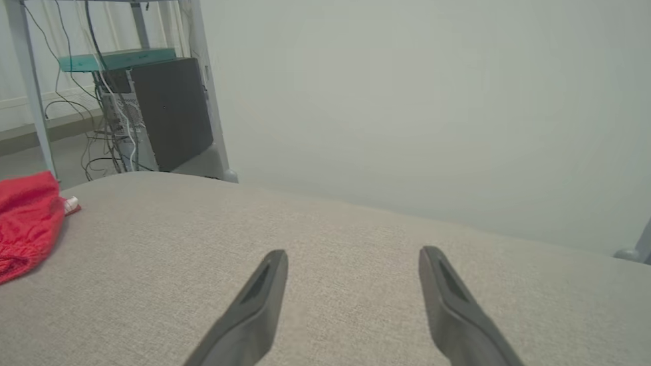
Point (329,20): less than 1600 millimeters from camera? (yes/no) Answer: Yes.
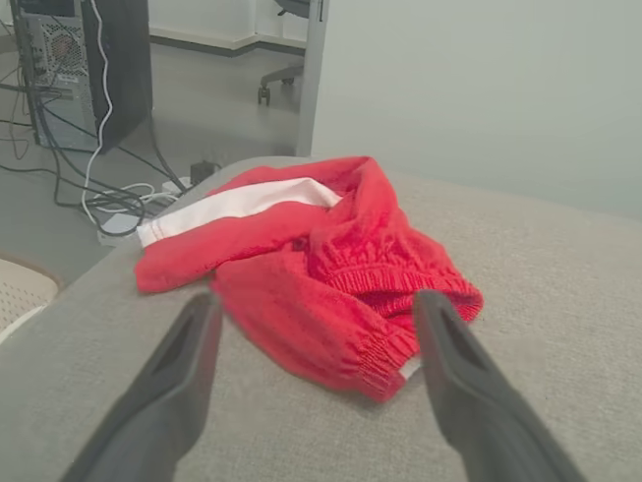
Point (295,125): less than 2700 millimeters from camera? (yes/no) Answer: Yes.
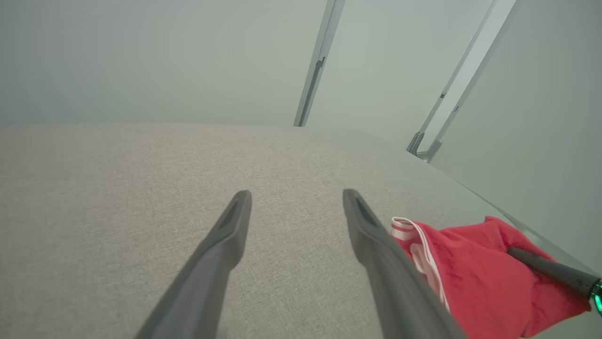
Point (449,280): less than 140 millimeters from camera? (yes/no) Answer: No.
